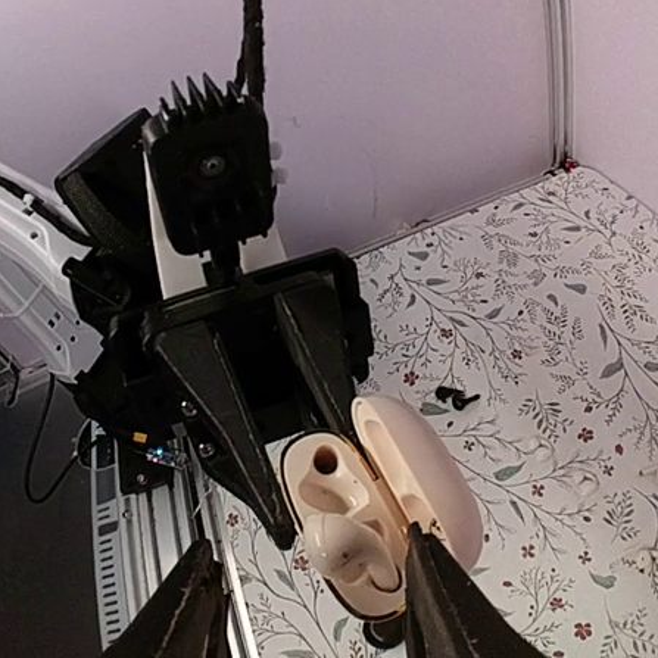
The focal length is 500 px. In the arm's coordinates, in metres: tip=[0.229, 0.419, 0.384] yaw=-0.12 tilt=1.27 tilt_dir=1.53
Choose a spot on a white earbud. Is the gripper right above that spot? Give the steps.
White earbud: pixel (345, 548)
Spot straight below the gripper: (323, 570)
Gap right in the picture ~ 0.006 m
Gap up in the picture ~ 0.004 m
Picture right, in the arm's axes = (cos(yaw), sin(yaw)) = (cos(-0.12), sin(-0.12)) = (0.993, -0.120)
Picture up, in the arm's axes = (-sin(yaw), cos(yaw)) = (0.120, 0.993)
Move = gap right * picture right + gap up * picture up = 0.006 * (0.993, -0.120) + 0.004 * (0.120, 0.993) = (0.006, 0.003) m
New position = tip + move = (0.229, 0.419) + (0.006, 0.003) = (0.235, 0.422) m
Distance to move = sqrt(0.006**2 + 0.003**2) = 0.007 m
Lined up (within 0.02 m)? 0.007 < 0.02, so yes
